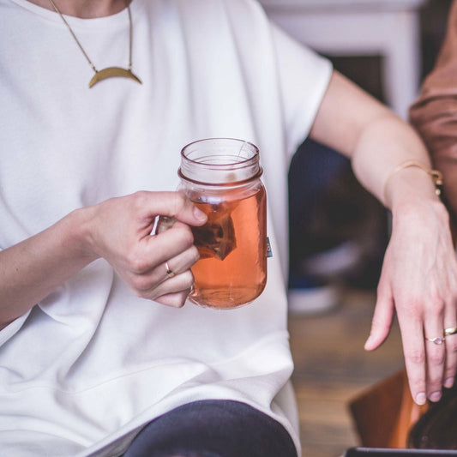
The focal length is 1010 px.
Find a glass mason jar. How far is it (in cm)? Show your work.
Pixel: (226, 220)
Endpoints: (219, 138), (233, 306)
Apparent size = sqrt((233 - 219)^2 + (306 - 138)^2) = 169 px
Real size ≈ 13.9 cm
Depth = focal length * real size / apparent size = 1010 * 13.9 / 169 = 83.1 cm
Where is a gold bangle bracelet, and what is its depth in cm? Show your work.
Pixel: (422, 166)
Endpoints: (391, 171), (441, 177)
Apparent size = sqrt((441 - 391)^2 + (177 - 171)^2) = 50 px
Real size ≈ 5.1 cm
Depth = focal length * real size / apparent size = 1010 * 5.1 / 50 = 103.0 cm
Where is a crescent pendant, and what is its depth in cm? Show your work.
Pixel: (112, 75)
Endpoints: (92, 77), (136, 76)
Apparent size = sqrt((136 - 92)^2 + (77 - 76)^2) = 44 px
Real size ≈ 4.2 cm
Depth = focal length * real size / apparent size = 1010 * 4.2 / 44 = 96.4 cm
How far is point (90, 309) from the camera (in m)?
0.925
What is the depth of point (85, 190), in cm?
93.0
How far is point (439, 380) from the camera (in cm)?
92.2
